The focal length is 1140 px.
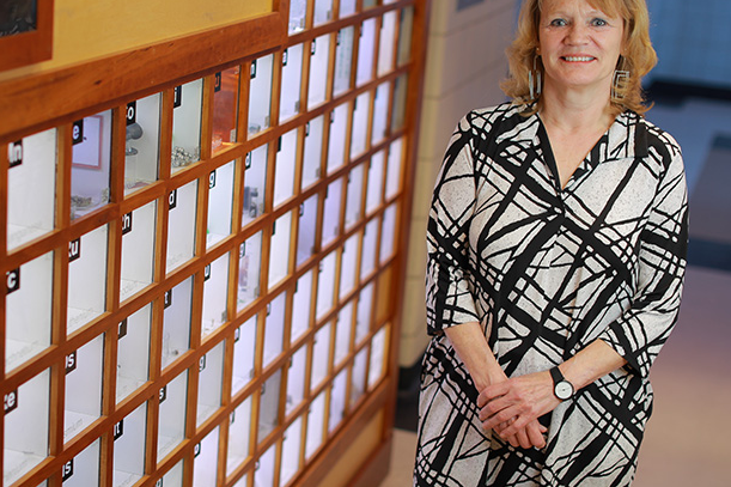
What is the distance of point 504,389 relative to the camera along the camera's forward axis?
6.32 feet

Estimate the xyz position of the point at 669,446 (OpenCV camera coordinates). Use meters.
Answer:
(1.03, 0.69, 3.93)

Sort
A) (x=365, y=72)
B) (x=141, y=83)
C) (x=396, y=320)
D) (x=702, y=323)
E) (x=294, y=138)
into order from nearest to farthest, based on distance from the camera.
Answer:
(x=141, y=83), (x=294, y=138), (x=365, y=72), (x=396, y=320), (x=702, y=323)

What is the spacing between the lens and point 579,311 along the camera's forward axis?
193 centimetres

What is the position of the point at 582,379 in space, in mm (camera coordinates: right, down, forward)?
(361, 228, 1926)

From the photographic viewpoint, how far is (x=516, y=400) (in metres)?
1.92

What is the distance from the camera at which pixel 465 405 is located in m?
2.03

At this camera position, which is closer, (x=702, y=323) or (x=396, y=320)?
(x=396, y=320)

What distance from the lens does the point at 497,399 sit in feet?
6.34

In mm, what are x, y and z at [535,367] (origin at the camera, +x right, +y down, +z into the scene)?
(287, 211, 1947)

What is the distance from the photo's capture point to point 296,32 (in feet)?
7.56

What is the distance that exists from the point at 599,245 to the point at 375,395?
5.26 feet

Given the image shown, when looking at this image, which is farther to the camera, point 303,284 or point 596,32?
point 303,284

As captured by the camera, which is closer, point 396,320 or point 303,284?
point 303,284

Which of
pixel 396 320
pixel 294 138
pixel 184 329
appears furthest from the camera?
pixel 396 320

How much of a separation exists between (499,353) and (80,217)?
0.77 m

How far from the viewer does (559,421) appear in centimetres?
198

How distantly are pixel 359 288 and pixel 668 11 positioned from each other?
8.27 metres

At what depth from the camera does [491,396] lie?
6.35 feet

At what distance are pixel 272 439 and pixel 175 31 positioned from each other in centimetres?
110

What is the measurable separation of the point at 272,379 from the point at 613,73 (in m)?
1.02

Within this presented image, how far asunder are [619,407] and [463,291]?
13.3 inches

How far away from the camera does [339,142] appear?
274 centimetres
